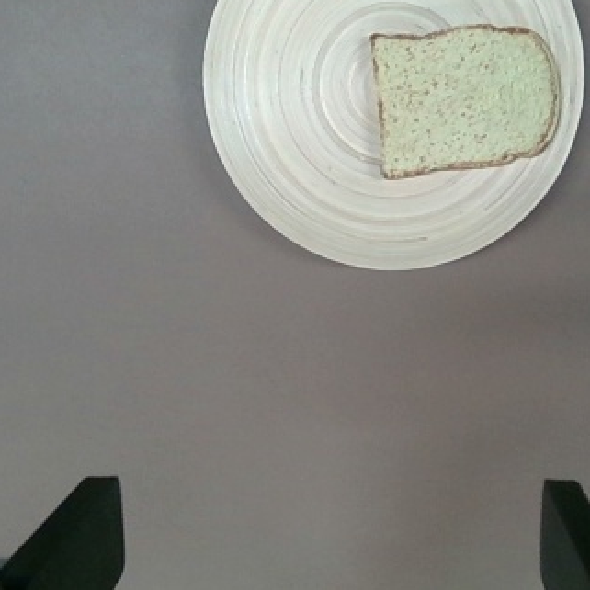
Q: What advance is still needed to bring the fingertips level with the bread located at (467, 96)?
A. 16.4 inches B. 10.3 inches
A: A
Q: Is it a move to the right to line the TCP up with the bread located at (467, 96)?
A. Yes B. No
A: A
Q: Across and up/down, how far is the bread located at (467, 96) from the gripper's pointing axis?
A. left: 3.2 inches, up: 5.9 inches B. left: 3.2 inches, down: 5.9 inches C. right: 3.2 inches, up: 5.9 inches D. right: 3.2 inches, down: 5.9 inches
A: C
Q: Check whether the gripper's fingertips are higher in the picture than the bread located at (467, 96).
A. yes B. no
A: B
